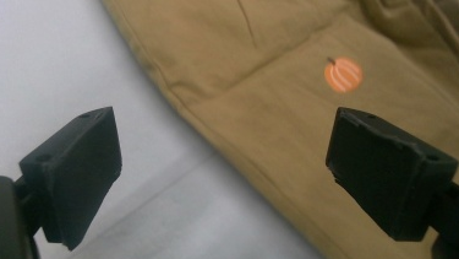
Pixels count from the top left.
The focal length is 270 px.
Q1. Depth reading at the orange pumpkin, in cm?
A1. 17.1 cm

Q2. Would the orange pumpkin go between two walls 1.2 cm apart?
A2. No

